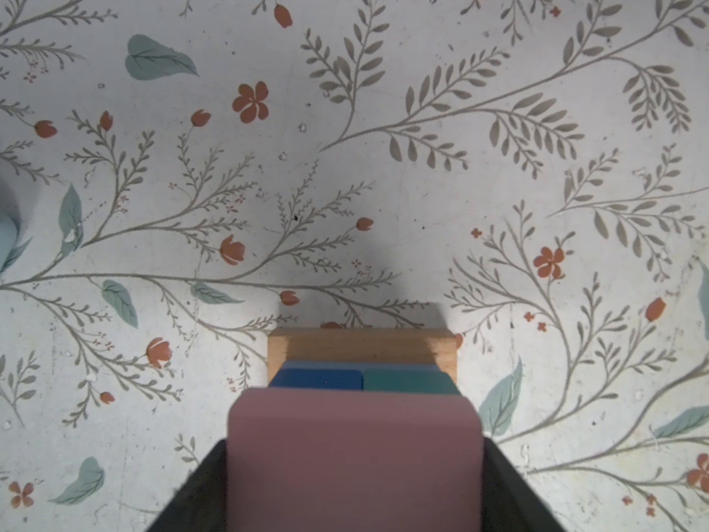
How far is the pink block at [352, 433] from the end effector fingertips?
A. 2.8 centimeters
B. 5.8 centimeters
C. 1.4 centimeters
C. 1.4 centimeters
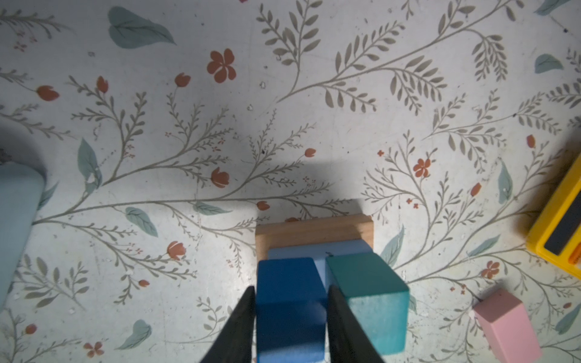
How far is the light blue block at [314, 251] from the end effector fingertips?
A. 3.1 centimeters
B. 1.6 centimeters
A. 3.1 centimeters
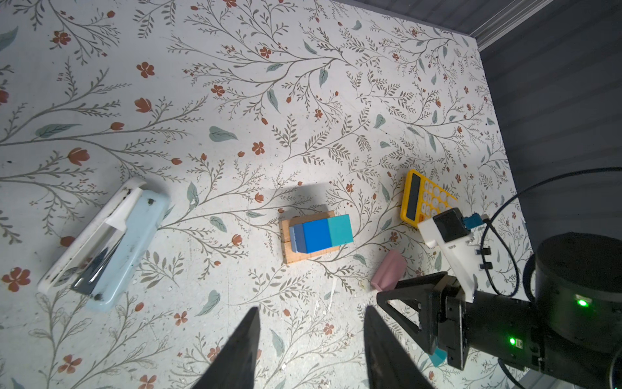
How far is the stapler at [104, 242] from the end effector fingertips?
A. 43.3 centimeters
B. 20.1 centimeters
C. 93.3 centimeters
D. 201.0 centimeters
B. 20.1 centimeters
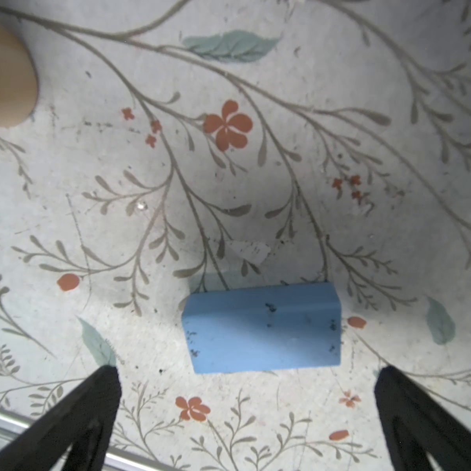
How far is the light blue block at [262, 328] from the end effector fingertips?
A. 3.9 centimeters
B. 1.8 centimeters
B. 1.8 centimeters
